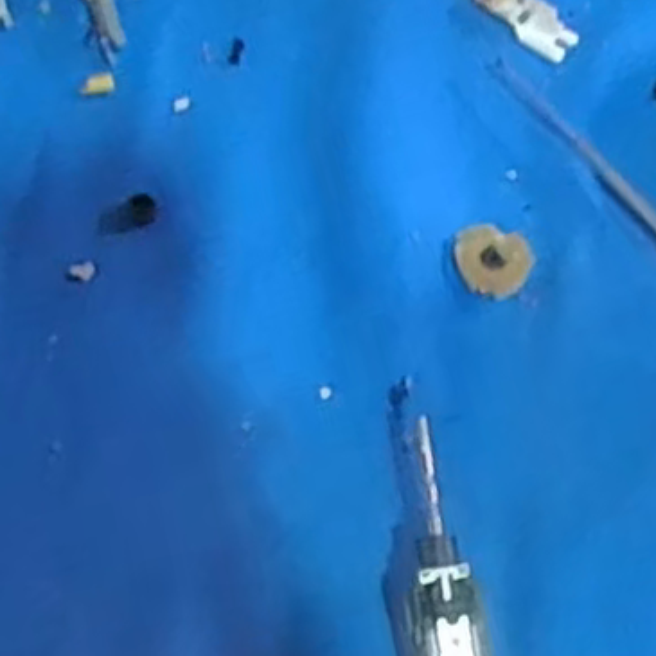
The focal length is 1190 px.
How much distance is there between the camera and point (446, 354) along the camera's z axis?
367mm

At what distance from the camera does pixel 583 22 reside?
1.372ft

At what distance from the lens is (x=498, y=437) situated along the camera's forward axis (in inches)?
14.02

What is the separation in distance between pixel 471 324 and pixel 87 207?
0.13 meters

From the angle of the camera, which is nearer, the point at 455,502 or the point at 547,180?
the point at 455,502

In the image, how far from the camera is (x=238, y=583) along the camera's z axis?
1.131 ft

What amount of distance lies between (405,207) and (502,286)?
0.141 feet

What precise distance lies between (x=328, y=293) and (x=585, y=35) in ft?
0.44

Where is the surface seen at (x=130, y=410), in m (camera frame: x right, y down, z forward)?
(-0.060, 0.025, 0.367)

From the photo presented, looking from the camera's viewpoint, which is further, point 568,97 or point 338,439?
point 568,97

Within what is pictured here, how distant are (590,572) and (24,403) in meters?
0.18

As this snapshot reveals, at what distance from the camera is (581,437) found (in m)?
0.36

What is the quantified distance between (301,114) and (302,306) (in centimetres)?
7.3

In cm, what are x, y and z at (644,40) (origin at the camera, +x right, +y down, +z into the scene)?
(11.1, -10.1, 41.5)

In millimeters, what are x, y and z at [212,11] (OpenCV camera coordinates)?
(-41, -114, 427)

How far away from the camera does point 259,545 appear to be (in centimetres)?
34.9

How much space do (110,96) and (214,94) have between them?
3.6 centimetres

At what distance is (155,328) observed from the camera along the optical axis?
378 millimetres

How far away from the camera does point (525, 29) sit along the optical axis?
418 mm

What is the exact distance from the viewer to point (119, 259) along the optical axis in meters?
0.39
